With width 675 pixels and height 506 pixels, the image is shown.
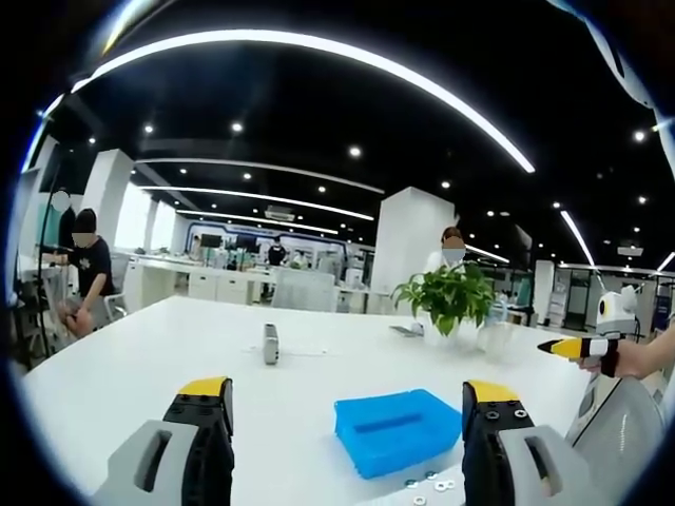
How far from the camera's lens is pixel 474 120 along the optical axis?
4.031 feet

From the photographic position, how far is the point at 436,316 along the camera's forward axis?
73.6 centimetres

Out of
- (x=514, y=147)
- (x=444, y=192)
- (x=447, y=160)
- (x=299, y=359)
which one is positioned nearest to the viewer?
(x=299, y=359)

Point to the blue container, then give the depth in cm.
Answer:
(411,430), 28.1 cm

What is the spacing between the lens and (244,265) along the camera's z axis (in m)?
4.879

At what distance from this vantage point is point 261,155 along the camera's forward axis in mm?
2929

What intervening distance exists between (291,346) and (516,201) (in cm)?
395.5

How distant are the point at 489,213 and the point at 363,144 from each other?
2.628 meters

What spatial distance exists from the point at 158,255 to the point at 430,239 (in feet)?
17.262

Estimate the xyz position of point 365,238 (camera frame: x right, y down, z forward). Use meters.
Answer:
(0.373, -0.871, 5.309)

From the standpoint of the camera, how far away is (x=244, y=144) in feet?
8.553

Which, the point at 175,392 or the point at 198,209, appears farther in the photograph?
the point at 198,209

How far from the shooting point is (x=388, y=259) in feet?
11.094

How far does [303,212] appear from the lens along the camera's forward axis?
16.633 ft

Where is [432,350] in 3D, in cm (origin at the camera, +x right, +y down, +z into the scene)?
(29.4, 26.8, 72.0)

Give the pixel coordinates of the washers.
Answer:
(441, 485)

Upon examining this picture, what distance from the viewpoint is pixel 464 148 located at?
2.114 metres

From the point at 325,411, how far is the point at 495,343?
0.600m

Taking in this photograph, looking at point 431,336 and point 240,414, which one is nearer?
point 240,414
